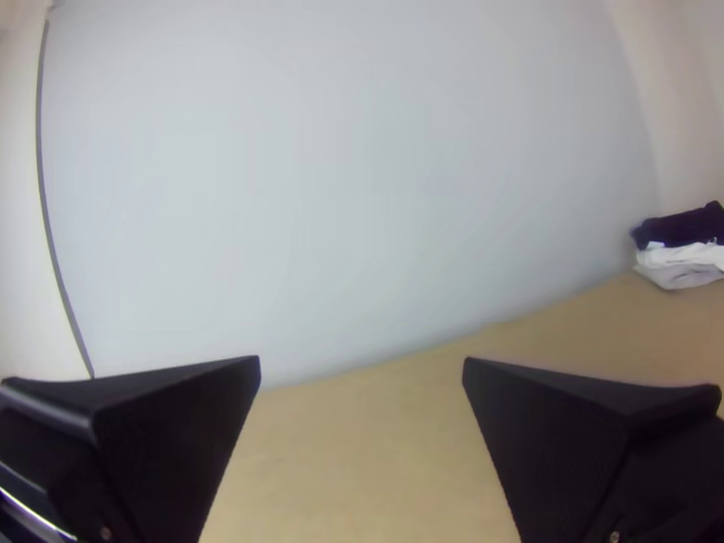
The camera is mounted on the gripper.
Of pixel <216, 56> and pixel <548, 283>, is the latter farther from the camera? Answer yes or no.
Yes.
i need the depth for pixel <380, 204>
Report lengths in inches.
28.5 inches.
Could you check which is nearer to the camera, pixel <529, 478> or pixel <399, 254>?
Pixel <529, 478>.
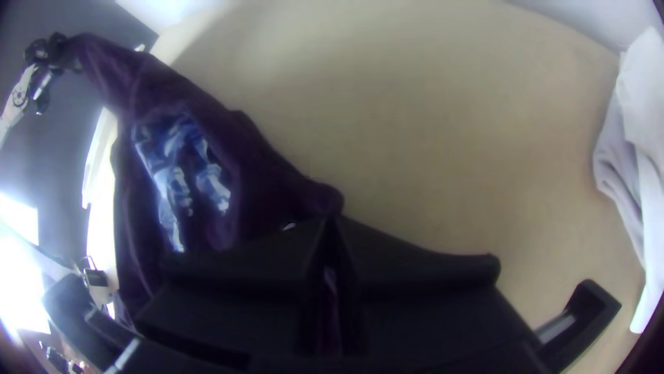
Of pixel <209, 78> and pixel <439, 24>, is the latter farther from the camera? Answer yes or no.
No.
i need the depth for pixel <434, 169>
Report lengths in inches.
6.0 inches.
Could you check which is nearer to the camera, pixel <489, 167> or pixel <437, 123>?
Pixel <489, 167>.
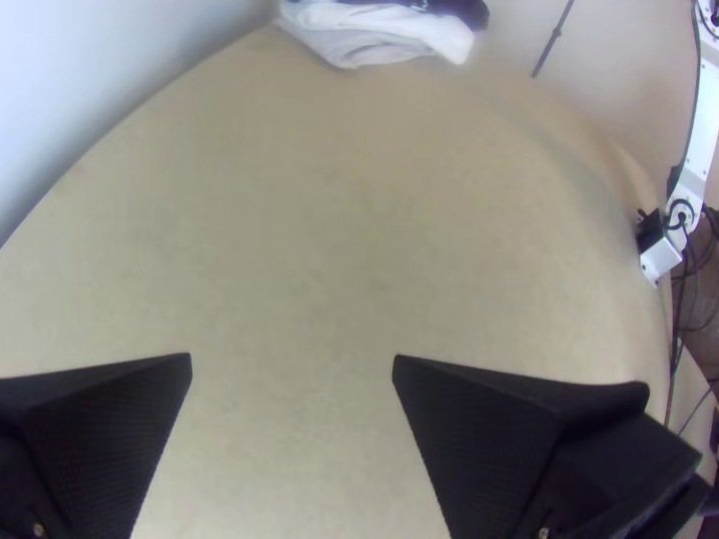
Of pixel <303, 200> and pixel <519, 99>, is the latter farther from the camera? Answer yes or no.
Yes.
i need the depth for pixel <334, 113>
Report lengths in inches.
13.8 inches.
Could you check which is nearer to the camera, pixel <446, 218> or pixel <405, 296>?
Pixel <405, 296>.
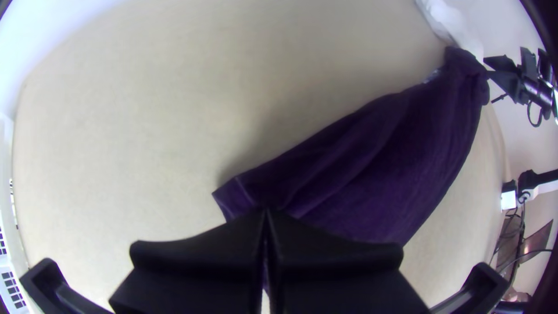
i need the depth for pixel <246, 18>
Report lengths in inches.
7.3 inches.
